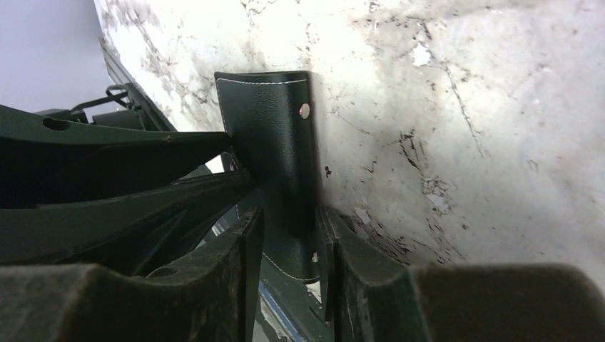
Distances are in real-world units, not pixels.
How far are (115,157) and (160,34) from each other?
186 mm

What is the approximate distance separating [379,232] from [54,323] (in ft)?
0.365

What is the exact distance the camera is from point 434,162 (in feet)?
0.315

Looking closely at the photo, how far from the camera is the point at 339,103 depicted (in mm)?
121

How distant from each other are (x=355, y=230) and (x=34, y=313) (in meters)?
0.119

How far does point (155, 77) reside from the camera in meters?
0.341

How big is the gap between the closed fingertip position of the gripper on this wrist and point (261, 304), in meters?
0.152

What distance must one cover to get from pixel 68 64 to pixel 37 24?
0.072 meters

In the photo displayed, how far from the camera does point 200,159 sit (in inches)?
6.76

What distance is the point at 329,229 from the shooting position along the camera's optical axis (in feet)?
0.363

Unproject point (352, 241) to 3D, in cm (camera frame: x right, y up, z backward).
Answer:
(1.5, -2.2, -9.7)

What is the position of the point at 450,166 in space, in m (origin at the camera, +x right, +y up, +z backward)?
(0.044, 0.002, -0.092)

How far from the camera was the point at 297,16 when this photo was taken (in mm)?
125

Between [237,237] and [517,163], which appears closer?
[517,163]

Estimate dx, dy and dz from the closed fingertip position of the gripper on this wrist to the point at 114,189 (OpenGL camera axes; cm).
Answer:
(-8.9, 1.0, -0.4)

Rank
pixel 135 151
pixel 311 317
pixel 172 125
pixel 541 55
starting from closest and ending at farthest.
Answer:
pixel 541 55, pixel 135 151, pixel 311 317, pixel 172 125

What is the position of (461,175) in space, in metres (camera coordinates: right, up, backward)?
(0.046, -0.001, -0.090)

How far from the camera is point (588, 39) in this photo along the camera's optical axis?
60 millimetres

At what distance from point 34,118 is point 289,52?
0.356ft

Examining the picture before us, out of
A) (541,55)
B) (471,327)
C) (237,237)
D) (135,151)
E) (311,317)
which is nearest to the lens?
(471,327)

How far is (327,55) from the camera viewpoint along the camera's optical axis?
11.9 centimetres

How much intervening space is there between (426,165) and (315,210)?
6.3 centimetres

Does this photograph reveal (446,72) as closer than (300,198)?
Yes

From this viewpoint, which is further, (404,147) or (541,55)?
(404,147)

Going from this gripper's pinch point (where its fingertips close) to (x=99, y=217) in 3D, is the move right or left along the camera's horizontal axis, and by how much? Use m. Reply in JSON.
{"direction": "left", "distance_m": 0.069}

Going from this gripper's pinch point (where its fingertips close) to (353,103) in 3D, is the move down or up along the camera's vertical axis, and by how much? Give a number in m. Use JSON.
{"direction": "up", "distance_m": 0.044}

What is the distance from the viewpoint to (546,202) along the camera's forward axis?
75mm
